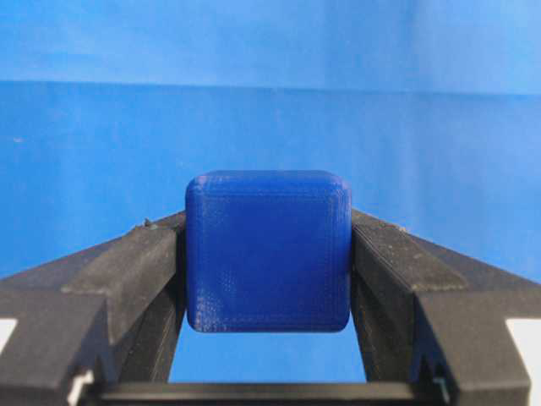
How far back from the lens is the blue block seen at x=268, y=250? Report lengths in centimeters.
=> It's 13.2 cm away.
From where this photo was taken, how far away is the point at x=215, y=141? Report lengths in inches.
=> Roughly 13.5 in.
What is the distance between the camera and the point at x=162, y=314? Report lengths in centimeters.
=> Its depth is about 13.5 cm.
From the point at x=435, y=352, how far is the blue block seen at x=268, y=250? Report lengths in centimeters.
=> About 5.3 cm apart.
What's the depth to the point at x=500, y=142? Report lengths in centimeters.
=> Close to 35.3 cm.
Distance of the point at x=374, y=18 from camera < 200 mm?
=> no
